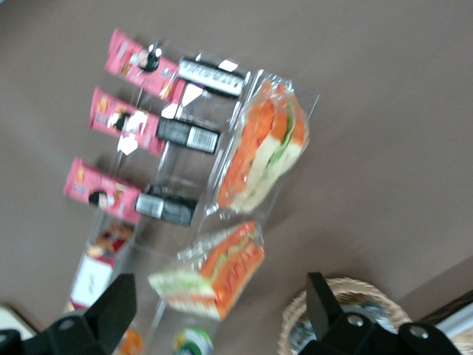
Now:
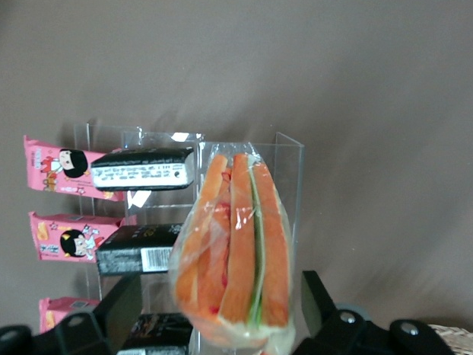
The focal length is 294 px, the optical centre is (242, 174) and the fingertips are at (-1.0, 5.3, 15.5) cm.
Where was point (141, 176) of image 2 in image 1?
[213, 78]
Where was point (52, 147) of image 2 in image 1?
[137, 43]
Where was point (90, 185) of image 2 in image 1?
[153, 82]
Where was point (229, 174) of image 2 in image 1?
[275, 91]
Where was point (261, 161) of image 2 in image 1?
[294, 94]
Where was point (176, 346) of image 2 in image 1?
[186, 206]
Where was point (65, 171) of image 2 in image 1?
[139, 65]
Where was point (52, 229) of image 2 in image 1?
[112, 104]
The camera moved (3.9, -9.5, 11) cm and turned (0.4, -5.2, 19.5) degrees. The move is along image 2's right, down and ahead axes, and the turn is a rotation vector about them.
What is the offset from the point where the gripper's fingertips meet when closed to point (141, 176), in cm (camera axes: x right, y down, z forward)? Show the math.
In image 1: (213, 78)
Lens distortion: small
Without the rotation = (213, 78) rotated by (-0.4, 5.2, -19.5) degrees = (210, 92)
Shift in y = 92 - 176 = -84 px
Pixels from centre = 92 - 174 = -82 px
Depth = (focal length · move down - pixels from centre · move ahead) / shift = (294 · (-9.5) - (-82) · 11) / (-84) = (-2793 - (-902)) / (-84) = -1891 / (-84) = 22.5 cm
Right of the camera = (x - centre x) · depth / focal length = (141 - 242) · 22.5 / 294 = -7.7 cm
Down from the camera = (y - centre y) · depth / focal length = (176 - 174) · 22.5 / 294 = 0.2 cm
Offset = (right, down, depth) - fingertips = (-7.7, 0.2, 22.5) - (-1.0, 5.3, 15.5) = (-6.7, -5.1, 7.0) cm
Between the fingers? no
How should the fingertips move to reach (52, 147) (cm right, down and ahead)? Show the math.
In image 1: (137, 43)
Lens distortion: small
Without the rotation = (137, 43) rotated by (-0.4, 5.2, -19.5) degrees = (130, 86)
Shift in x = 130 - 52 = 78 px
Pixels from centre = 130 - 242 = -112 px
Depth = (focal length · move right - pixels from centre · move ahead) / shift = (294 · 3.9 - (-112) · 11) / 78 = (1146.6 - (-1232)) / 78 = 2378.6 / 78 = 30.5 cm
Right of the camera ≈ -20.0 cm
Down from the camera ≈ -2.9 cm
Offset = (right, down, depth) - fingertips = (-20.0, -2.9, 30.5) - (-1.0, 5.3, 15.5) = (-19.0, -8.2, 15.0) cm
Between the fingers? no
